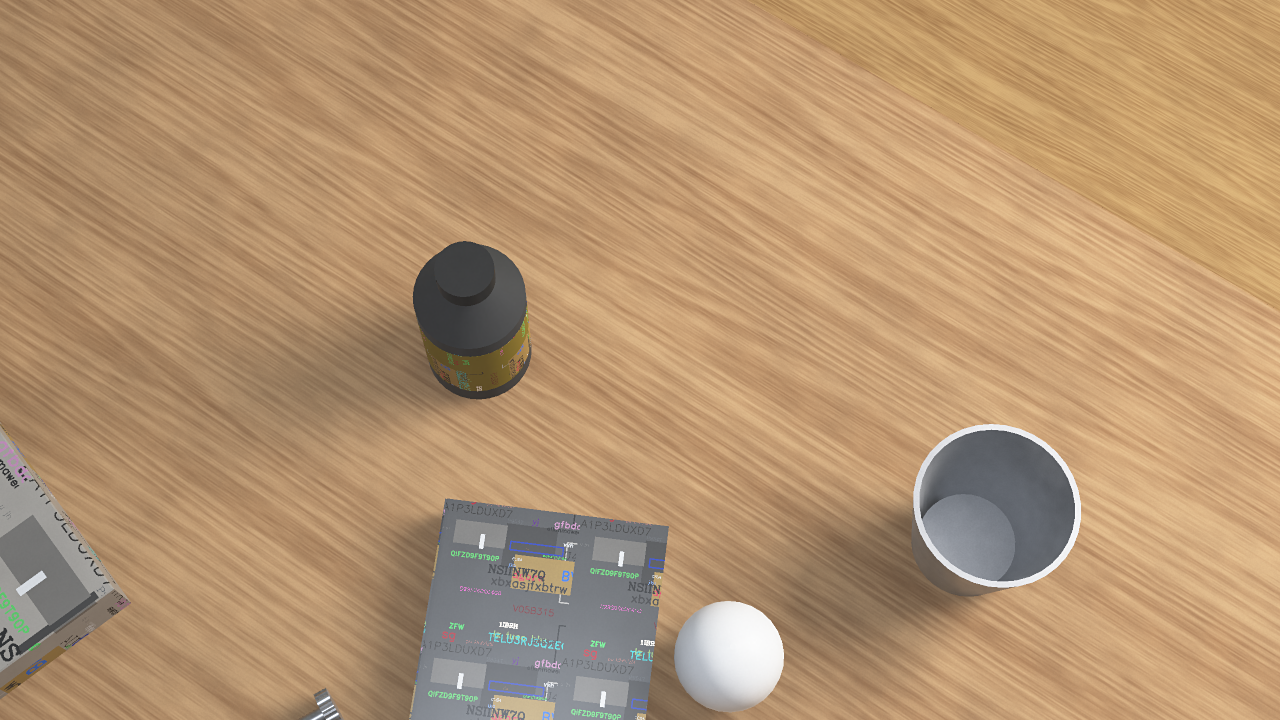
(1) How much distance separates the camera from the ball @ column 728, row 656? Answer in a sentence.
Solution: The camera's distance to the ball @ column 728, row 656 comes out to 90.5 centimetres.
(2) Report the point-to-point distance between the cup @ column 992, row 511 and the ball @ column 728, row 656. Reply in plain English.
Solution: Straight-line distance, the cup @ column 992, row 511 to the ball @ column 728, row 656: 18.2 centimetres.
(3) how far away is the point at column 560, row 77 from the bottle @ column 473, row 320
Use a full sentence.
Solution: The 3D distance between the bottle @ column 473, row 320 and the point at column 560, row 77 comes to 21.9 centimetres.
